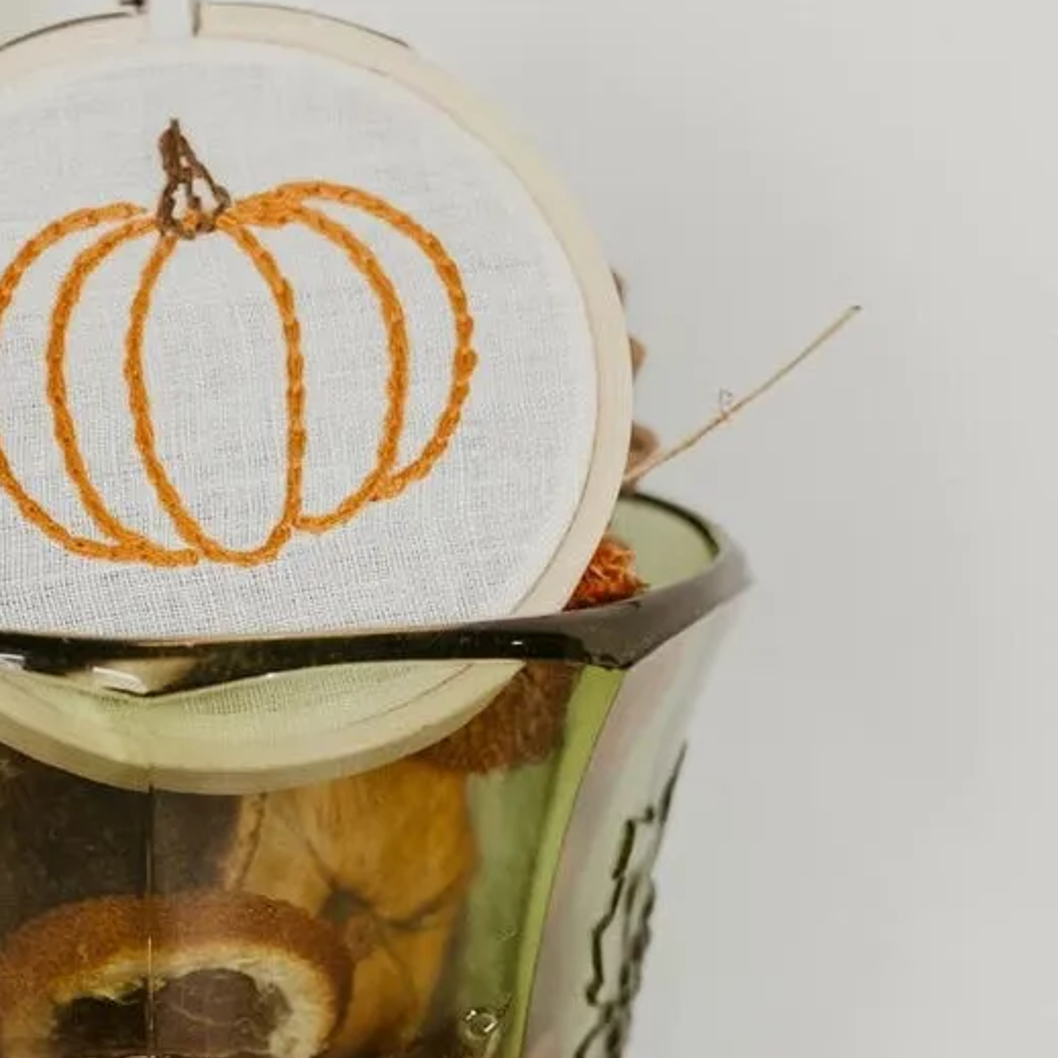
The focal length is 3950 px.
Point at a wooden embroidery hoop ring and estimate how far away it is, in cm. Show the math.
Pixel: (286, 698)
Opposite edges: (129, 13), (263, 785)
Size in the image = √((263 - 129)² + (785 - 13)²) = 784 px
Actual size ≈ 9.4 cm
Distance = focal length × actual size / size in the image = 3950 × 9.4 / 784 = 47.4 cm
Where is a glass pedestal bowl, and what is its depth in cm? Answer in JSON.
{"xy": [186, 950], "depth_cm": 48.5}
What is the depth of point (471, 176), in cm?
49.9
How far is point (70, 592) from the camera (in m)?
0.481
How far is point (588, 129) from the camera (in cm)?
58.1
